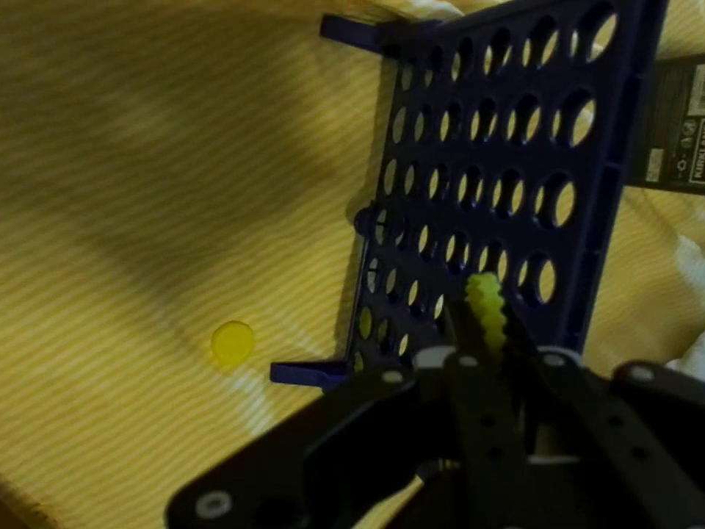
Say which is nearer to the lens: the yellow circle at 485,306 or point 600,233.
The yellow circle at 485,306
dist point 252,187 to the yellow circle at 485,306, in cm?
26.9 cm
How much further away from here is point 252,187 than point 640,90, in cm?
19.1 cm
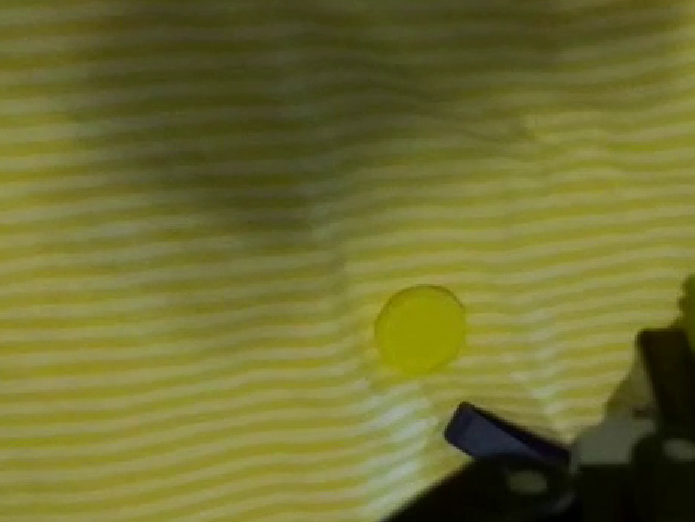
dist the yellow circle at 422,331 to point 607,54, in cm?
11.1 cm
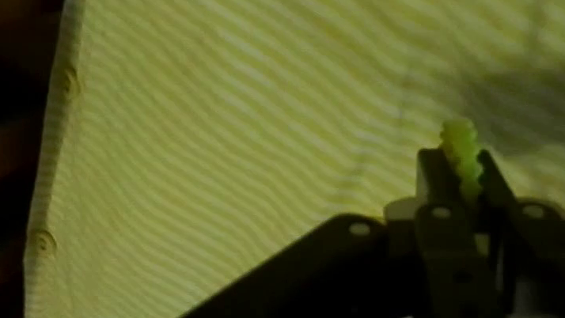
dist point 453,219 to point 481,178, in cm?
2.8 cm
